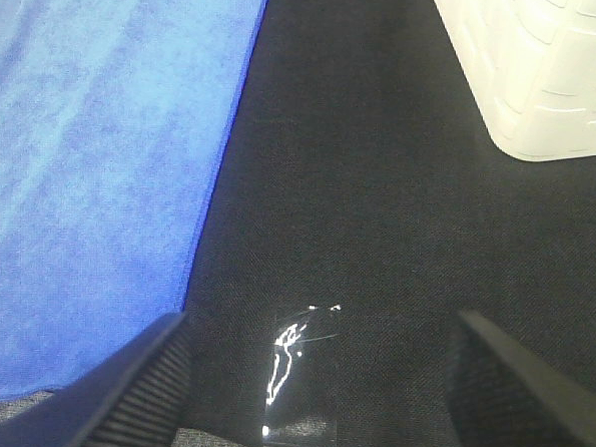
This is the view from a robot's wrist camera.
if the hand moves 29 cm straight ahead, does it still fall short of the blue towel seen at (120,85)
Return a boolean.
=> True
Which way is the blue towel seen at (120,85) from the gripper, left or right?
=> Left.
